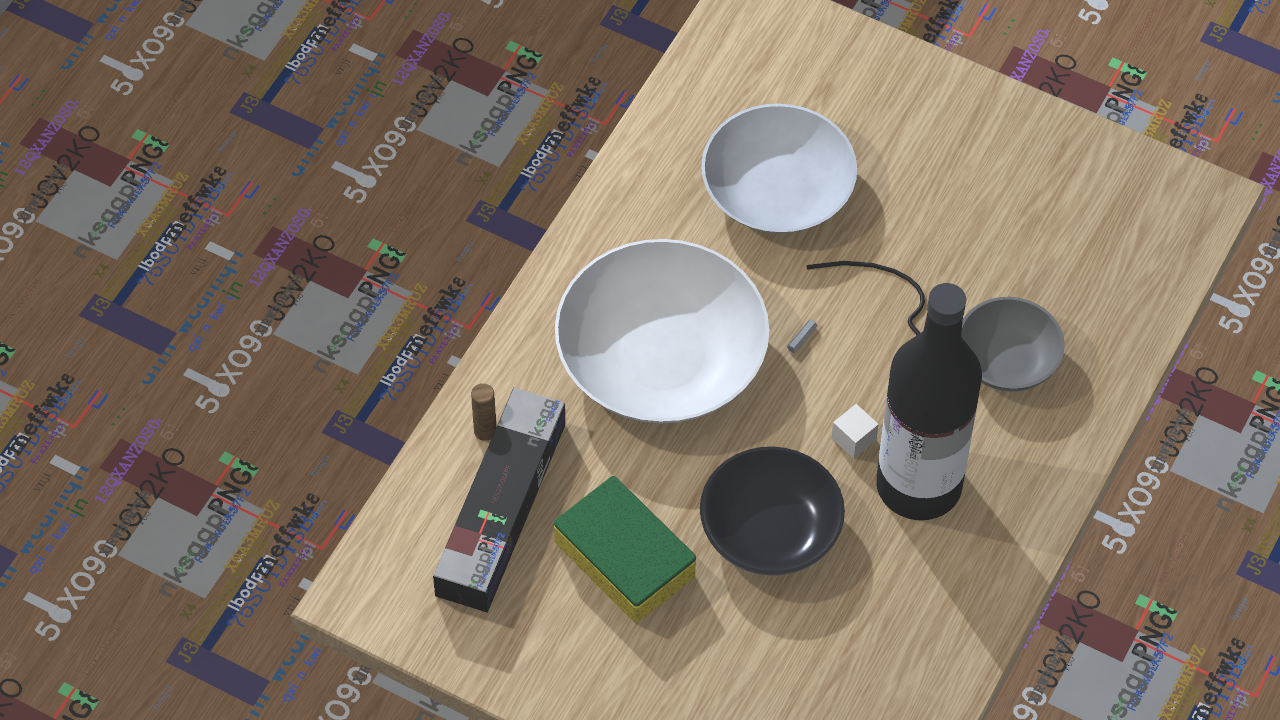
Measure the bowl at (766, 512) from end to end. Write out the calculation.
Physical span ≈ 12.2 cm
Endpoints: (710, 541), (834, 479)
Span in pixels = √((834 - 710)² + (541 - 479)²) = 139 px
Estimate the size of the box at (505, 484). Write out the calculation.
Physical span ≈ 20.3 cm
Endpoints: (456, 602), (543, 396)
Span in pixels = √((543 - 456)² + (602 - 396)²) = 224 px
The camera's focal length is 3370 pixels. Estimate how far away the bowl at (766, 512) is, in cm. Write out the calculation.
Distance from the camera = focal length · physical span / span in pixels = 3370 · 12.2 / 139 = 295.8 cm
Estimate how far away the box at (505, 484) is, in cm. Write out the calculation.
Distance from the camera = focal length · physical span / span in pixels = 3370 · 20.3 / 224 = 305.4 cm
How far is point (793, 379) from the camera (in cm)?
300.9
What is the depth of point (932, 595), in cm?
289.7
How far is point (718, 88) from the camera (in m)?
3.174
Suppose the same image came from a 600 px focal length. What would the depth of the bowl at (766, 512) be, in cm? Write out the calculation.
Distance from the camera = focal length · physical span / span in pixels = 600 · 12.2 / 139 = 52.7 cm
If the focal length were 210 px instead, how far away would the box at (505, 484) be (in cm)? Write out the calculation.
Distance from the camera = focal length · physical span / span in pixels = 210 · 20.3 / 224 = 19.0 cm
